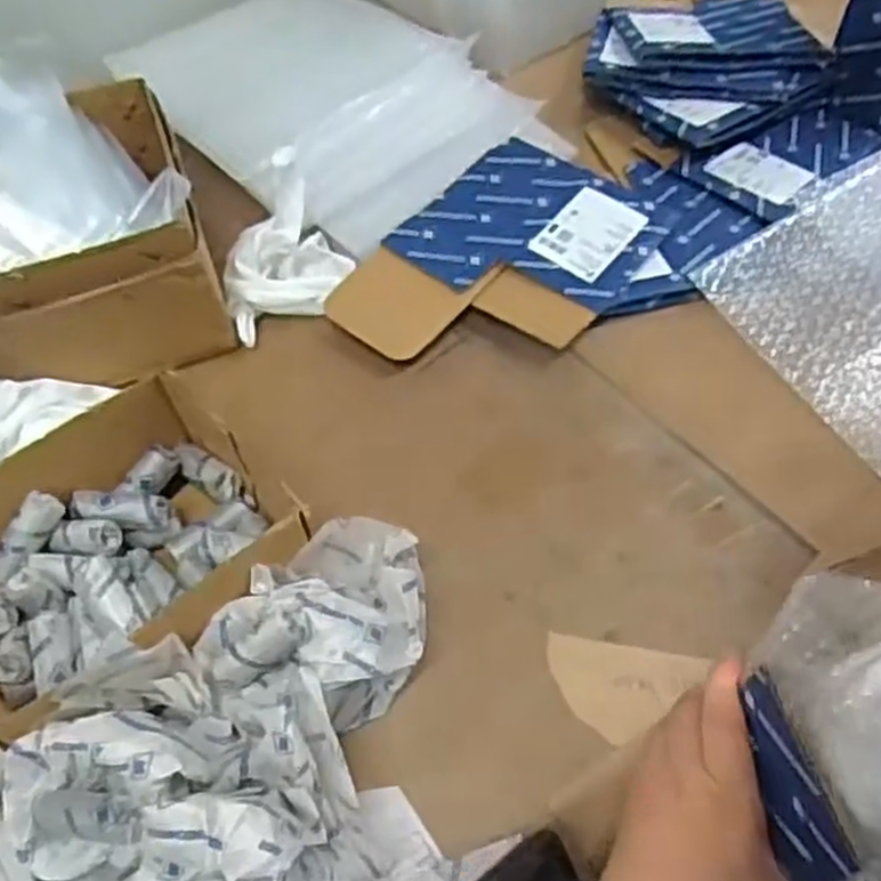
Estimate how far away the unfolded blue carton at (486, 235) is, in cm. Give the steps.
Opposite edges: (339, 327), (650, 199)
True size ≈ 25.6 cm
Size in pixels = √((650 - 339)² + (327 - 199)²) = 336 px
Focal length ≈ 880 px
Depth = focal length · true size / size in pixels = 880 · 25.6 / 336 = 67.0 cm
